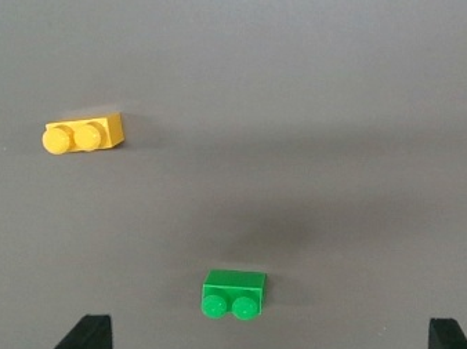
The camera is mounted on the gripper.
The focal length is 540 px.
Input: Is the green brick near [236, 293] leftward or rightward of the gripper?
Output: Left.
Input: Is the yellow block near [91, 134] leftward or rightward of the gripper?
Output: Left.
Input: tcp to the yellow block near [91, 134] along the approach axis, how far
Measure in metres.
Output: 0.356 metres.
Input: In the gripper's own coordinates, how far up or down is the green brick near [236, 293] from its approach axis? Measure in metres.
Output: Down by 0.146 metres.
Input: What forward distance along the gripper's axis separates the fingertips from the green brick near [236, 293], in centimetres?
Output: 38.4 centimetres.
